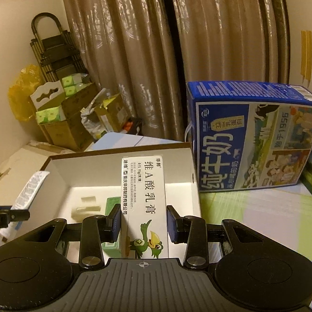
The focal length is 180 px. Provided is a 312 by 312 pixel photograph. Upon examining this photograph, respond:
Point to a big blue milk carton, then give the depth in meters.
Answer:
(252, 139), 0.290 meters

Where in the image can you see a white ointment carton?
(144, 199)

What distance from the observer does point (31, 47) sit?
3.773ft

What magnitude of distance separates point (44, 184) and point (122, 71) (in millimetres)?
1397

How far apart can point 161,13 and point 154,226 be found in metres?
1.367

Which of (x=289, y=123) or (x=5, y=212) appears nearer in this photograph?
(x=5, y=212)

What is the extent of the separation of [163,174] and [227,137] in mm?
198

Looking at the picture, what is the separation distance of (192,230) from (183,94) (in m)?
1.433

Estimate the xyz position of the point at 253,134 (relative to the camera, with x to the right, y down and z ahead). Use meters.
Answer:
(0.173, -0.040, 0.283)

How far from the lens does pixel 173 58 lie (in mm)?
1206

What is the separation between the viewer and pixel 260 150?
303 mm

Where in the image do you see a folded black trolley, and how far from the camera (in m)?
[55,53], 1.355 m

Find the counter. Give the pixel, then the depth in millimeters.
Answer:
(264, 216), 317 millimeters

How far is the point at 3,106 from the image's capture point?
1108 mm

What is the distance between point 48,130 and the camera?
1137 mm

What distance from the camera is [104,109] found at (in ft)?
3.332

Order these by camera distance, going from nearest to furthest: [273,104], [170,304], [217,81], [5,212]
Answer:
[170,304], [5,212], [273,104], [217,81]

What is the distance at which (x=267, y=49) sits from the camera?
0.816 m

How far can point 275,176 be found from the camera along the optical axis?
1.123 ft

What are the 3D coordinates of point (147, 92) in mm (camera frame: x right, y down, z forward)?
(-69, -578, 1564)

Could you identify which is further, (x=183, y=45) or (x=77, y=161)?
(x=183, y=45)
